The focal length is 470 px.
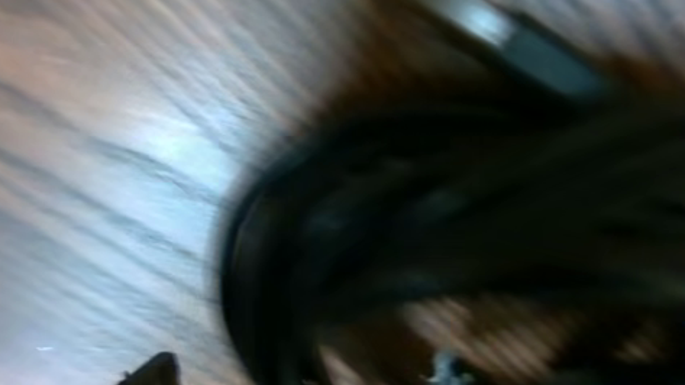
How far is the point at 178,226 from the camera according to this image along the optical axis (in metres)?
0.099

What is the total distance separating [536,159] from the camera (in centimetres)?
7.4

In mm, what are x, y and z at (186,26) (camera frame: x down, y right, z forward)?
(-28, -26, 78)

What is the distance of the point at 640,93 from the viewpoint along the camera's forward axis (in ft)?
0.244

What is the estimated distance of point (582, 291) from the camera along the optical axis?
0.081m

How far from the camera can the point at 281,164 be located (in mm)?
88

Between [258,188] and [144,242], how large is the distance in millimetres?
32

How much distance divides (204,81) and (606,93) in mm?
65

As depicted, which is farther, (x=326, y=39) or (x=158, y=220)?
(x=158, y=220)

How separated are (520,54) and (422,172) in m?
0.023

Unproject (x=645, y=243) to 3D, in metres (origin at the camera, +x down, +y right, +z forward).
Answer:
(0.008, 0.048, 0.076)

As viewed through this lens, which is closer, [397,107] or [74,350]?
[397,107]

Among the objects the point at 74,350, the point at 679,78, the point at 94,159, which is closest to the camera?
the point at 679,78

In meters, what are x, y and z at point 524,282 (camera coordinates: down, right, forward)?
(0.016, 0.031, 0.082)

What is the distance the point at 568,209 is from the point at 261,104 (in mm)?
53

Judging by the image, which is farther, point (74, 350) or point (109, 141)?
point (74, 350)

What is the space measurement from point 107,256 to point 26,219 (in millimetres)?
21

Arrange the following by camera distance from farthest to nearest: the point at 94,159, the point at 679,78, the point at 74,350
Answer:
the point at 74,350 > the point at 94,159 > the point at 679,78

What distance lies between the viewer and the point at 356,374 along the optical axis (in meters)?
0.112

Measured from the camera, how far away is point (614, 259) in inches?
3.04

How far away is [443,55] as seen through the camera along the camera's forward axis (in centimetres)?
7.5

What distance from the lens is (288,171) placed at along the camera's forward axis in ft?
0.291

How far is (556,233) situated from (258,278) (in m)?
0.056
